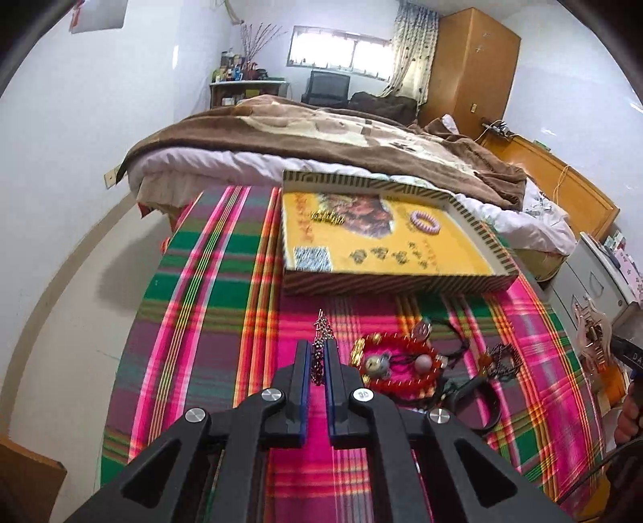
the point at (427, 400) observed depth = 17.0 cm
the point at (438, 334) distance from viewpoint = 22.4 cm
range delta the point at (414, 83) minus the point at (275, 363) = 170.4 cm
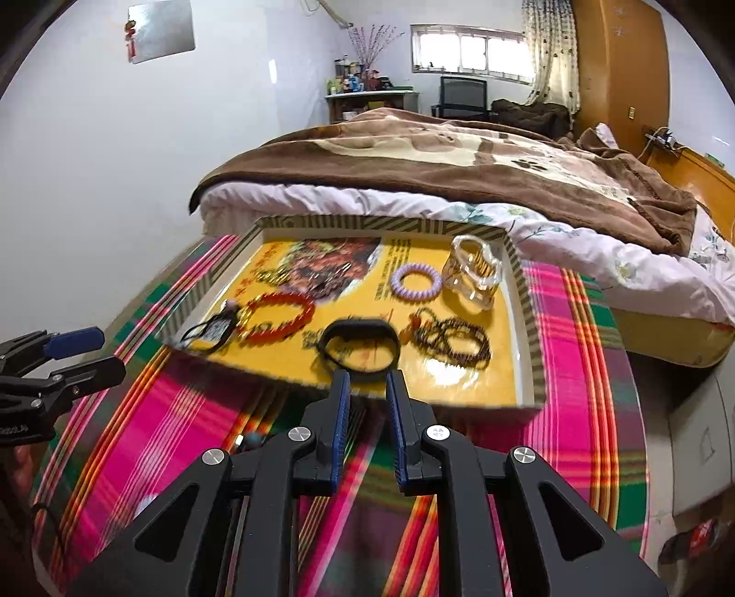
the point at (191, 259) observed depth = 37.7 cm
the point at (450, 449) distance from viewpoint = 6.9 cm
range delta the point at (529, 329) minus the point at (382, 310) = -5.7 cm
